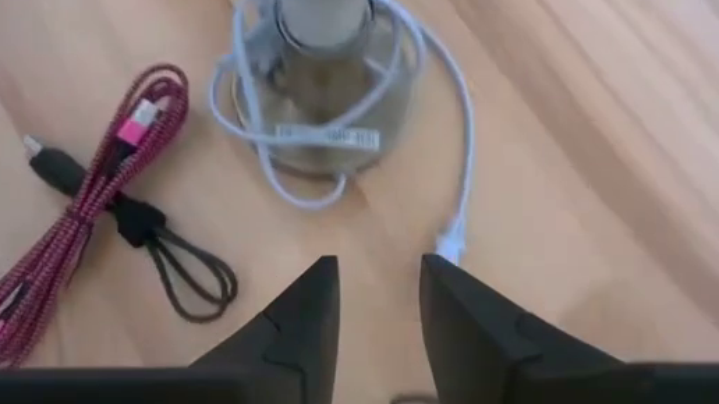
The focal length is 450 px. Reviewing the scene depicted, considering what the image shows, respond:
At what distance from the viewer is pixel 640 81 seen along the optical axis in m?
0.28

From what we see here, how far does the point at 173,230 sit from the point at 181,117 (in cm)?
5.9

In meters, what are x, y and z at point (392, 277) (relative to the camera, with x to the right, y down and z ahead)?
(0.017, 0.040, 0.239)

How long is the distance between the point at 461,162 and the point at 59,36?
24.2 cm

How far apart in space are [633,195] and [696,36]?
4.67 inches

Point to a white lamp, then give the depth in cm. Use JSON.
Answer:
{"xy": [315, 27], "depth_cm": 16.7}

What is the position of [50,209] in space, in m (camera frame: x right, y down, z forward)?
(-0.163, 0.004, 0.230)

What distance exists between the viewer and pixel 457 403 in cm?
8.3

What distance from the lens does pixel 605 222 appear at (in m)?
0.26

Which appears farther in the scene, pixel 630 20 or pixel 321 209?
pixel 630 20

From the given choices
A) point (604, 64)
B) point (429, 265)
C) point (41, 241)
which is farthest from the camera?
point (604, 64)

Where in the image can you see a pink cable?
(81, 222)

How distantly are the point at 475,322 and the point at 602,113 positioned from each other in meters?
0.25

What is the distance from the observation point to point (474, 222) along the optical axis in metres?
0.25

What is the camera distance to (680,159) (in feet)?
0.89

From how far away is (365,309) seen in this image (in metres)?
0.23

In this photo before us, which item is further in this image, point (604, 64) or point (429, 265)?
point (604, 64)

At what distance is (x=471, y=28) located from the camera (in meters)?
0.28

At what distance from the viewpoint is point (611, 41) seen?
28.4 cm
